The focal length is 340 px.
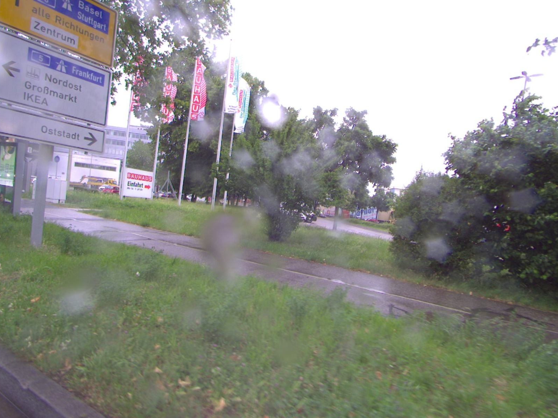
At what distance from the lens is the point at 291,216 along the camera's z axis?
45.1 ft

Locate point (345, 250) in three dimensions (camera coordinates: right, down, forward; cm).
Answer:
(248, 151, 1275)

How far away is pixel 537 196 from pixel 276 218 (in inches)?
322

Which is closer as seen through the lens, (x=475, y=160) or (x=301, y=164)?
(x=475, y=160)

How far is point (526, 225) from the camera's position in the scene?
808 centimetres

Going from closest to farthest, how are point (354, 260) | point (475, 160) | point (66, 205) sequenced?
point (475, 160) < point (354, 260) < point (66, 205)

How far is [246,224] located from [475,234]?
1136cm

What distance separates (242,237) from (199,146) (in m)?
34.0

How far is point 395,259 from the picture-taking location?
11.3 m

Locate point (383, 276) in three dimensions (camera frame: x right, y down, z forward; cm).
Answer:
(273, 171, 884)

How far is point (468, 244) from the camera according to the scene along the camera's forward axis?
8.89 meters

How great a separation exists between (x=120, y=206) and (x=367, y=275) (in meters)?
16.3

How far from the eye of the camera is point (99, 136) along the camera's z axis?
24.2ft

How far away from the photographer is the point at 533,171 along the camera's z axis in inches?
311

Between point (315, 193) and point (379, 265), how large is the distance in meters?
3.72

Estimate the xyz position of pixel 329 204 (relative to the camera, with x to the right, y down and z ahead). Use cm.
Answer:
(182, -15, 1248)

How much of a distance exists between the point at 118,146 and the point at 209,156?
141ft

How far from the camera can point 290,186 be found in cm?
1239

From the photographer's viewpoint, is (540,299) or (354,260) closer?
(540,299)

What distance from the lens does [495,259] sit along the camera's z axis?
8.79 meters

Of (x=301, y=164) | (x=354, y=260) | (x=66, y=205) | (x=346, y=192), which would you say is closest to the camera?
(x=354, y=260)

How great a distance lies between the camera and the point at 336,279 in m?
7.90

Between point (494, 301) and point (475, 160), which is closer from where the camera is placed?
point (494, 301)
